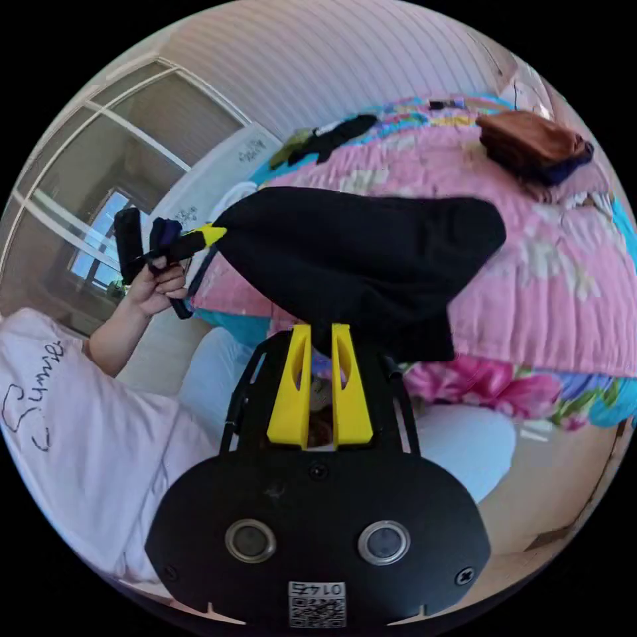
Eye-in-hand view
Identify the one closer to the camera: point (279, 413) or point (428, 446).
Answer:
point (279, 413)
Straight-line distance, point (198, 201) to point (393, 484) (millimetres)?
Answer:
1872 mm
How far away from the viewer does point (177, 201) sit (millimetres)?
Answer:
1041 mm
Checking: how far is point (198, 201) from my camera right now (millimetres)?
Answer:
1156 mm
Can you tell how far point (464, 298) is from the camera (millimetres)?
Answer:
211 mm
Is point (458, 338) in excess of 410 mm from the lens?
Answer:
nope
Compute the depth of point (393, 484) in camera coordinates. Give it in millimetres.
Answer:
39 mm
